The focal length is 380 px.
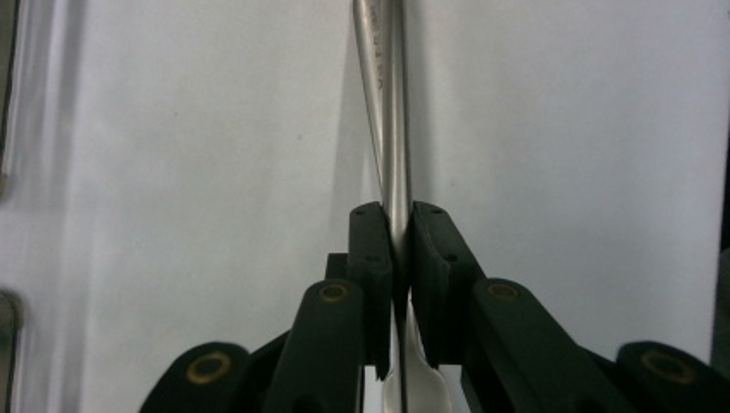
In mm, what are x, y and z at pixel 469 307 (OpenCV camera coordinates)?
(21, 20, 74)

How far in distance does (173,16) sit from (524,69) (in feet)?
0.42

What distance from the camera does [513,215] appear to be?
0.413 ft

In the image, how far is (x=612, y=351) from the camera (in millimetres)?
122

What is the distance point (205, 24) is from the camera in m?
0.14

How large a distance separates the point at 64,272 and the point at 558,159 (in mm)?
183

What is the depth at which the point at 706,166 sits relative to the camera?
0.397 ft

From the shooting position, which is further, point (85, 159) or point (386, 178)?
point (85, 159)

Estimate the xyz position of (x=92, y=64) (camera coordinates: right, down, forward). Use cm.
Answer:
(-10.3, -5.4, 14.0)

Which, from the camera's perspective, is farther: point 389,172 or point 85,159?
point 85,159

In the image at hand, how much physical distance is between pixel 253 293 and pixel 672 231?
14.3cm

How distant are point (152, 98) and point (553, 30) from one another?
0.14 m

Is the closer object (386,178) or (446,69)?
(386,178)

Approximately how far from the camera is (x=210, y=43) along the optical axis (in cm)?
13.6

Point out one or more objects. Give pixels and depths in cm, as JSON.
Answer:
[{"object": "fork", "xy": [384, 104], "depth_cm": 10.9}]

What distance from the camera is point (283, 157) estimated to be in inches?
5.24

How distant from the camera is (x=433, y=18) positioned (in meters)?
0.13

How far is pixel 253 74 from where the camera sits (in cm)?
13.4
